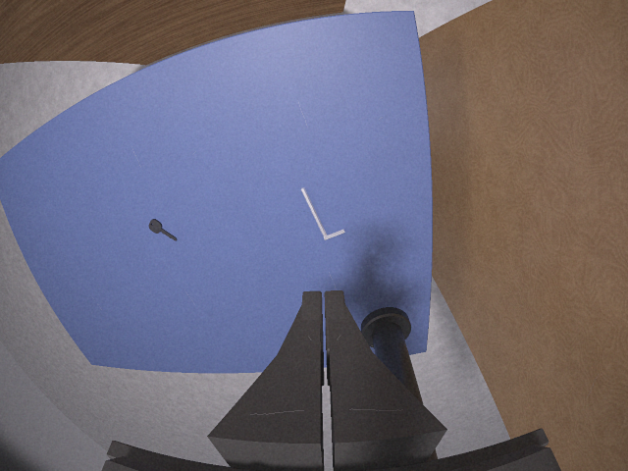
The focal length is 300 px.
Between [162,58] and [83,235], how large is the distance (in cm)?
103.8

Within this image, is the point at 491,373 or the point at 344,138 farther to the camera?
the point at 491,373

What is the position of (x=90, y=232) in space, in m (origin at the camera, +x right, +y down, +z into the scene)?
(-0.410, -0.006, 0.437)

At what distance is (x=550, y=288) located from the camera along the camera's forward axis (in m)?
0.259

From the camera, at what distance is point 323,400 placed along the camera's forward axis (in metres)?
2.066

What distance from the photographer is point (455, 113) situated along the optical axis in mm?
450

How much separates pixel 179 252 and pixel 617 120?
0.569m

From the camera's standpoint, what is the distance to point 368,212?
0.411m

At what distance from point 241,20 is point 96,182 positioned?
852 mm

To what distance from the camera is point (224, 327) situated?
518 mm

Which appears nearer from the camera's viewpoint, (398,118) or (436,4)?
(398,118)

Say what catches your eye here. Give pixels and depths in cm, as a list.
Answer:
- hex key (317, 218): 41.1 cm

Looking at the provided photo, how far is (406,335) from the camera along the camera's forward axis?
491mm

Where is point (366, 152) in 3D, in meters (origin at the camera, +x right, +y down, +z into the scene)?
(0.068, -0.109, 0.374)

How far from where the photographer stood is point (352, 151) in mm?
374

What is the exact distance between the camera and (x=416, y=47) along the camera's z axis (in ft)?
1.009

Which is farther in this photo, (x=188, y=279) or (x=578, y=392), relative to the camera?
(x=188, y=279)

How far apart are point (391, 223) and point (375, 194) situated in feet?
0.165
